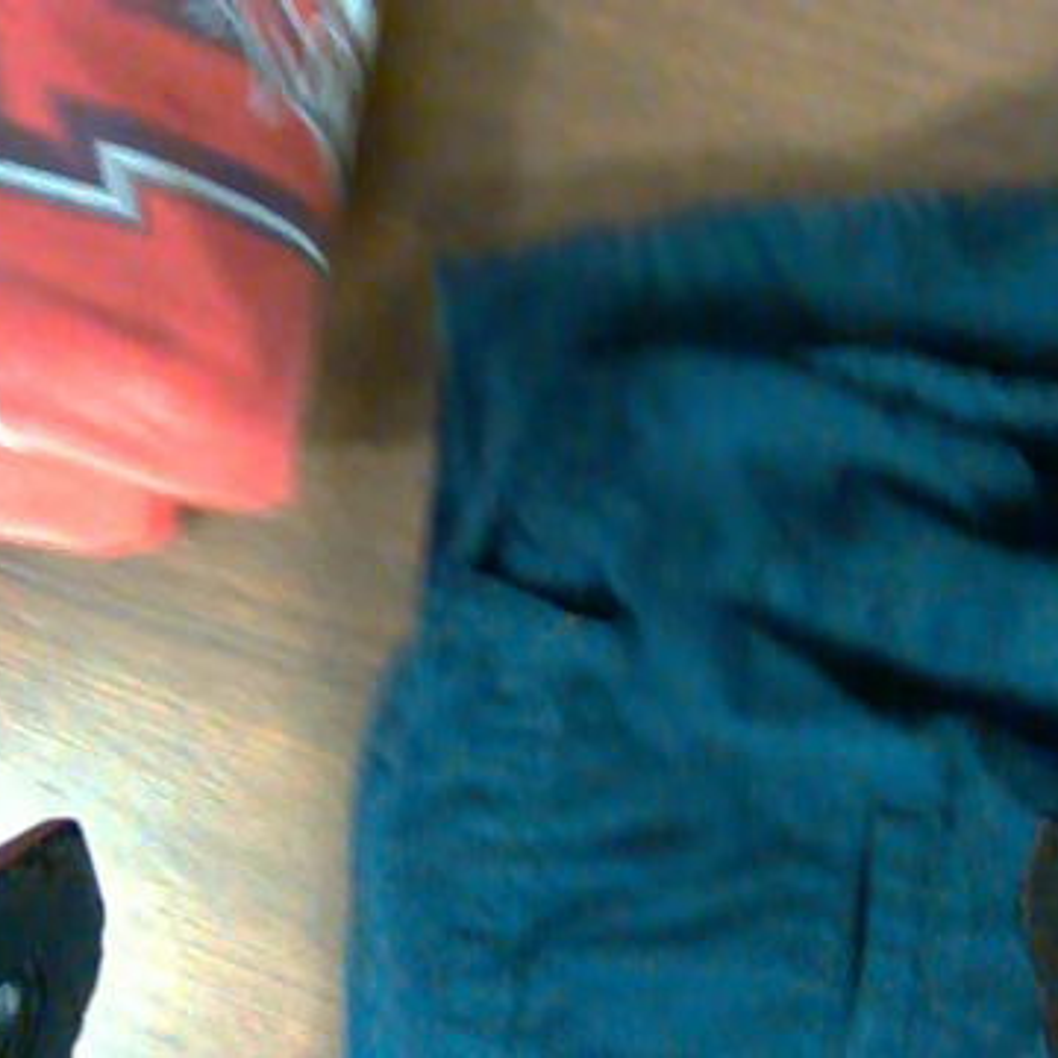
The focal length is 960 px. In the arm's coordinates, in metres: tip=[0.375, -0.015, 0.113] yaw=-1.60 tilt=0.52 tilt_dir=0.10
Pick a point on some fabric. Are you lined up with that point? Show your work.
Fabric: pixel (971, 498)
Spot straight below the gripper: (595, 736)
Gap right in the image ≈ 0.073 m
Gap up in the image ≈ 0.046 m
Image right, in the arm's axes = (cos(yaw), sin(yaw)) = (cos(-1.60), sin(-1.60)) = (-0.029, -1.000)
Image up, in the arm's axes = (-sin(yaw), cos(yaw)) = (1.000, -0.029)
Move = gap right × image right + gap up × image up = 0.073 × (-0.029, -1.000) + 0.046 × (1.000, -0.029) = (0.044, -0.074) m
Goal = tip + move = (0.375, -0.015) + (0.044, -0.074) = (0.419, -0.089) m
Length of the move = √(0.044² + (-0.074)²) = 0.086 m
Lined up (within 0.02 m)? 0.086 ≥ 0.02, so no
